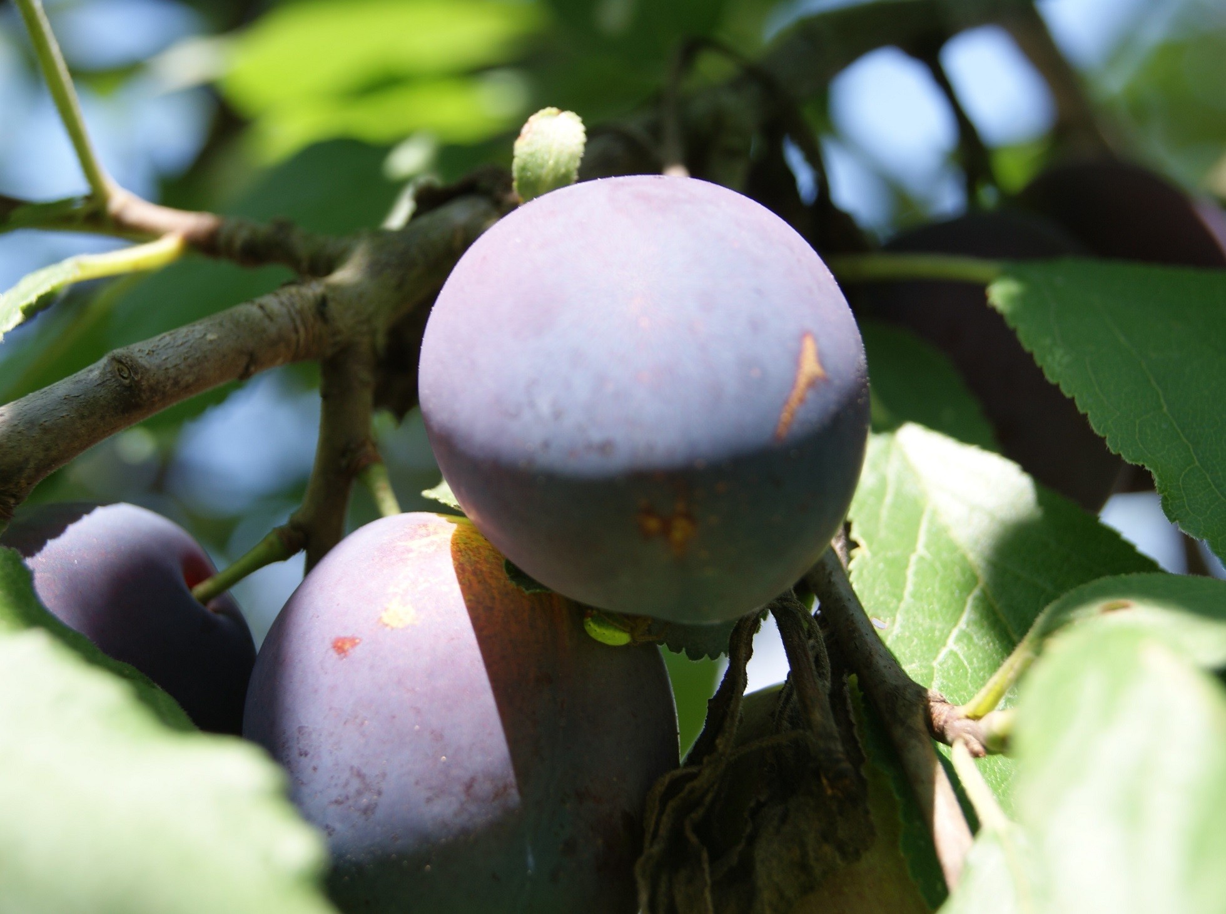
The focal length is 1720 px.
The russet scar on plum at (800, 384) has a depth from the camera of 13.6 cm.
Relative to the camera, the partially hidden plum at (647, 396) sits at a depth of 13.4 cm.
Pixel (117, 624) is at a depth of 16.5 cm.
